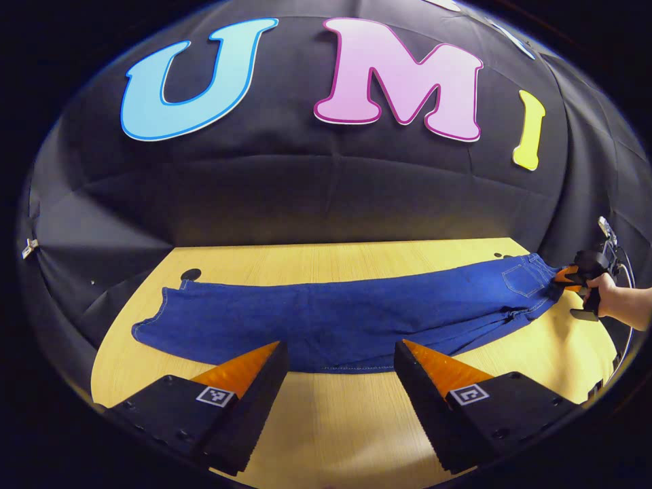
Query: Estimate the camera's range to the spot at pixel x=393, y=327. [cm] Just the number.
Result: 31.1
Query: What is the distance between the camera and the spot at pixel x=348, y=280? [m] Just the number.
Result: 0.447
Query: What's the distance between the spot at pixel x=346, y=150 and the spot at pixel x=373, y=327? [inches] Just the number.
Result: 13.8
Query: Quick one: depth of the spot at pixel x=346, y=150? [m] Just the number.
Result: 0.362
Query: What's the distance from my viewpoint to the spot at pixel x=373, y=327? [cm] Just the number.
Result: 31.5
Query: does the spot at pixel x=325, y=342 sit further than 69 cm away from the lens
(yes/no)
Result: No.
